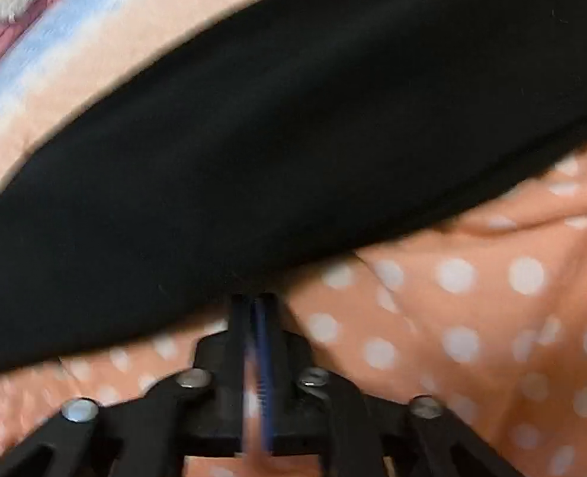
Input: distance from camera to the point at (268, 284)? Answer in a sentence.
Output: I'd estimate 12.3 centimeters.
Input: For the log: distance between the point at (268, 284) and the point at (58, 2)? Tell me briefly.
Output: Somewhere around 128.4 centimeters.
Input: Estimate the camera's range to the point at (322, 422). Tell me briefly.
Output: Maybe 7.2 centimeters.
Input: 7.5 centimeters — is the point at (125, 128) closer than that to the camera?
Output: No
